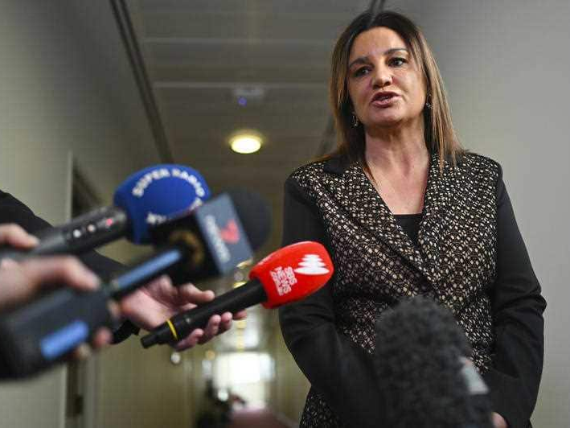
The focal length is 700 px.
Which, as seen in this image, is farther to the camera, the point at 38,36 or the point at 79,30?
the point at 79,30

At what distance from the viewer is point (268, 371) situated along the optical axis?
23796mm

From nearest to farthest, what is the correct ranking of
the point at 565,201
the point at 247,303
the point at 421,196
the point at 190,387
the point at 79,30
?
the point at 247,303, the point at 421,196, the point at 565,201, the point at 79,30, the point at 190,387

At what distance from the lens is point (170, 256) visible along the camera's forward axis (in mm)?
660

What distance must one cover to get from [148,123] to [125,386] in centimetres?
195

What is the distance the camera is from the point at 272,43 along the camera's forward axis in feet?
13.0

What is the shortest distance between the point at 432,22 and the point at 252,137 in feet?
7.19

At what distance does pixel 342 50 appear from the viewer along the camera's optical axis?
1.81 metres

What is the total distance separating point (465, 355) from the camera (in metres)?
0.69

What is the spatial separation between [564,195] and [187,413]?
34.6 ft

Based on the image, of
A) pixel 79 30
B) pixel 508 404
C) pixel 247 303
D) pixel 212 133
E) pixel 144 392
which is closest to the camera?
pixel 247 303

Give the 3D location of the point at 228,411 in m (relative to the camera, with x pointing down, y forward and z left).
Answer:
(5.03, 17.95, 1.43)

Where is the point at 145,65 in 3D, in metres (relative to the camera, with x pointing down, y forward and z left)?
(-0.87, 4.14, 0.81)

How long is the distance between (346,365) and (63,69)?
2741 mm

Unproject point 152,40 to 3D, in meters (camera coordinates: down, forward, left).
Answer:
(-0.95, 3.88, 0.73)

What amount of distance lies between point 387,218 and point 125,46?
9.27ft

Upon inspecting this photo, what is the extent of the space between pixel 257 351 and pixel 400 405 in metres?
28.0

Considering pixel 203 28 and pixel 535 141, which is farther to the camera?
pixel 203 28

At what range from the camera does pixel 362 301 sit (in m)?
1.42

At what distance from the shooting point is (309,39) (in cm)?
395

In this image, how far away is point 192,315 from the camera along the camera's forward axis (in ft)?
2.66

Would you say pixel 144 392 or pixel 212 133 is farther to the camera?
pixel 144 392

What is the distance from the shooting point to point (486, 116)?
273cm
